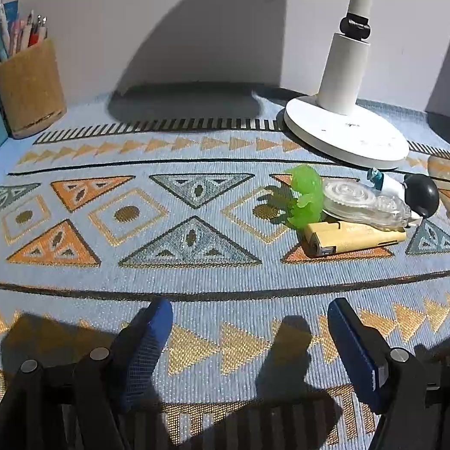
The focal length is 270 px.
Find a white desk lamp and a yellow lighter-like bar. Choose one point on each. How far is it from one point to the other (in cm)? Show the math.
White desk lamp: pixel (345, 134), depth ≈ 25.1 cm
Yellow lighter-like bar: pixel (354, 239), depth ≈ 16.2 cm
Gap across the image ≈ 11.2 cm
Depth gap = 25.1 - 16.2 = 8.9 cm
Distance = √(gap across the image² + depth gap²) = √(11.2² + 8.9²) = 14.3 cm
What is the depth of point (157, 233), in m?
0.164
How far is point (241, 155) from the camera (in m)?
0.231
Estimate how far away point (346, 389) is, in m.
0.109
